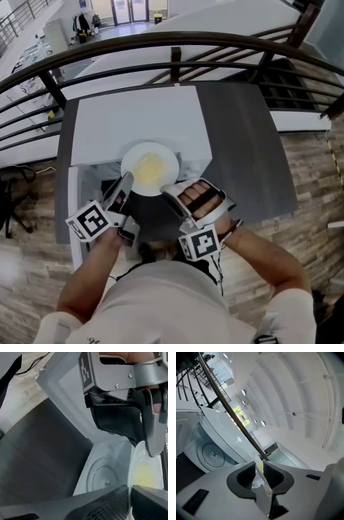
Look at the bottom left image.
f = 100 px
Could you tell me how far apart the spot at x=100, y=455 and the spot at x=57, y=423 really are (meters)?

0.218m

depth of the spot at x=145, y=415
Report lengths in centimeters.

12.0cm

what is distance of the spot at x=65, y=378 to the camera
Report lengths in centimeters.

35.5cm

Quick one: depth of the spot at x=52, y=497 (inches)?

12.9in

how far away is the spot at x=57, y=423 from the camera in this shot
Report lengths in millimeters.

427mm

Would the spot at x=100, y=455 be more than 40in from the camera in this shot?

No

